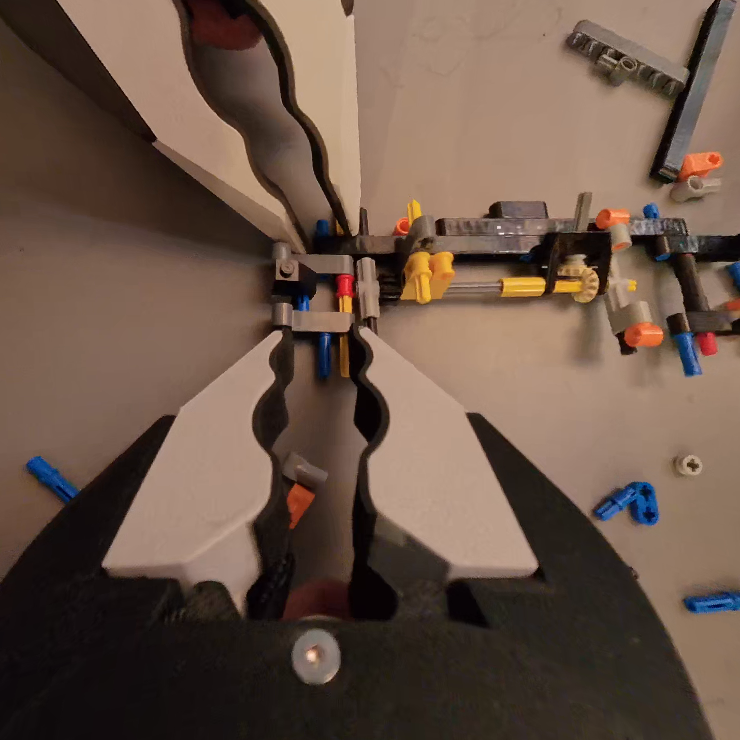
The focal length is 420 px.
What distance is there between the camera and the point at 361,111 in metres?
0.181

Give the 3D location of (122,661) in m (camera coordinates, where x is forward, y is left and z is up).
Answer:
(0.046, 0.029, -0.034)

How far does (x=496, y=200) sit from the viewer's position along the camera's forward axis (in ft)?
0.605

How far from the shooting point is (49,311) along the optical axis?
142 mm

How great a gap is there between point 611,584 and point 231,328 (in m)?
0.134

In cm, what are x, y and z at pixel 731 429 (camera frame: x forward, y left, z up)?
(18.4, -14.0, -2.3)

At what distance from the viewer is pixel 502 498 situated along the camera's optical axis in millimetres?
78

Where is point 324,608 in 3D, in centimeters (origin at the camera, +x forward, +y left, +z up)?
(14.3, 1.7, -8.2)

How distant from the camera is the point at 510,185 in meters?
0.187

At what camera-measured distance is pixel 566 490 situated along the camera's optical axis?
16.8 centimetres

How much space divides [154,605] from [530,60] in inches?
9.76

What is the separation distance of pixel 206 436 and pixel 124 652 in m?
0.042

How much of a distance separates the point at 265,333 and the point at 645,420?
0.499ft

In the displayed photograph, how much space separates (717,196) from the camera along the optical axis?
0.204 meters

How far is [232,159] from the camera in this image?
0.123 meters

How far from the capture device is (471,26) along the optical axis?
0.649 feet

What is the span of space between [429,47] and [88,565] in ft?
0.756

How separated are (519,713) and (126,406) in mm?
143
